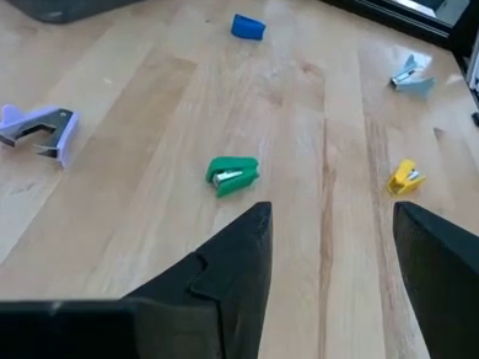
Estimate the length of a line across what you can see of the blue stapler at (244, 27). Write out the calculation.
Physical span ~ 3.7 cm
Edge pixels: (232, 23), (263, 33)
Span in pixels = sqrt((263 - 232)**2 + (33 - 23)**2) = 33 px
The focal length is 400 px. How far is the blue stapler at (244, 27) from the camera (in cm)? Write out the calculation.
Depth = focal length * physical span / span in pixels = 400 * 3.7 / 33 = 44.8 cm
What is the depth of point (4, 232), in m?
0.227
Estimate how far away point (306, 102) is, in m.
0.425
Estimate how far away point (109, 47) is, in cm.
37.7
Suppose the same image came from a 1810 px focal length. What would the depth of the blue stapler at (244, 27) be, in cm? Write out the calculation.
Depth = focal length * physical span / span in pixels = 1810 * 3.7 / 33 = 202.9 cm
